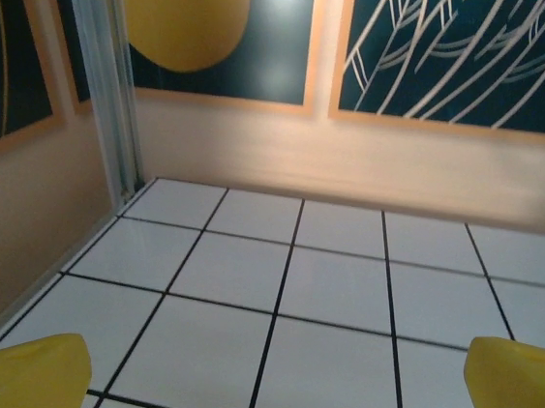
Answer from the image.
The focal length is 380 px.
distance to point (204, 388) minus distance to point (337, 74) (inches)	-7
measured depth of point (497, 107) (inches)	17
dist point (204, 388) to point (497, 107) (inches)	16
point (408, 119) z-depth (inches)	18
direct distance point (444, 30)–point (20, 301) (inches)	19
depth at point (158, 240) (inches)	16
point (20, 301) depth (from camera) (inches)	13
